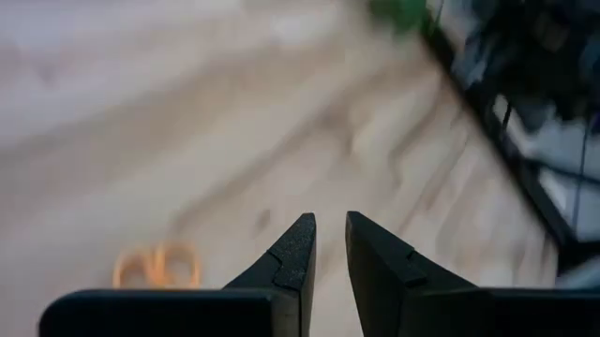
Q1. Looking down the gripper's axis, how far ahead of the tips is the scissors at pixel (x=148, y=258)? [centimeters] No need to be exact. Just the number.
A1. 9

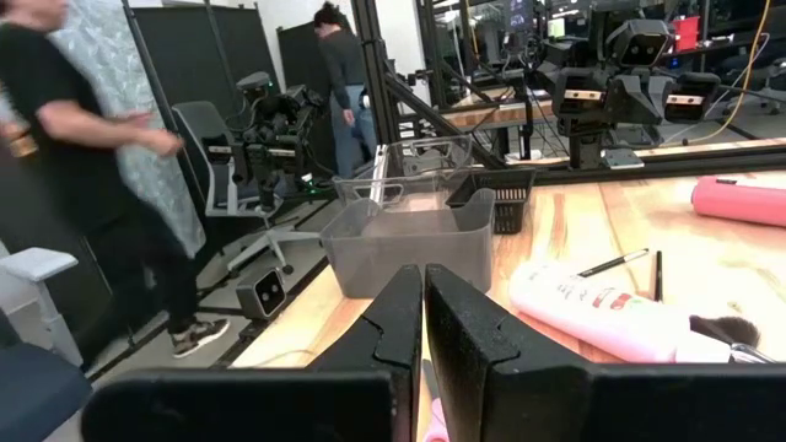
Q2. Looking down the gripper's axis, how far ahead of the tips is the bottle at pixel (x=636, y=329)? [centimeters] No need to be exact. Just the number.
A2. 15

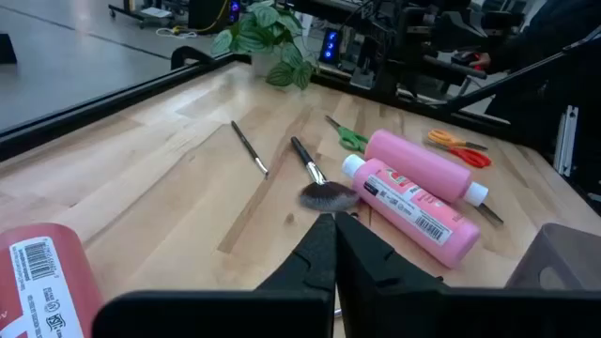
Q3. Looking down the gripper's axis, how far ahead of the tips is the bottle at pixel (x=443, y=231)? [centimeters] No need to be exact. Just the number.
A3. 16

